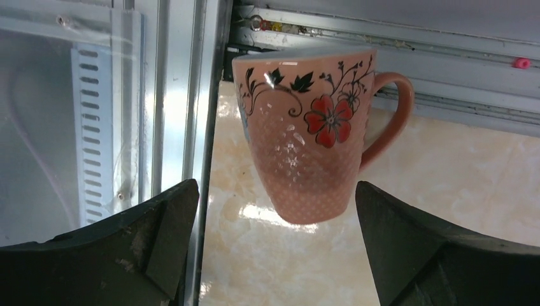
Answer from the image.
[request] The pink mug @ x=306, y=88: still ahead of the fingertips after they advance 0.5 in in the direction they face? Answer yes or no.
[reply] Yes
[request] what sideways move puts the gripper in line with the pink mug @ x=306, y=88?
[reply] 0.6 in right
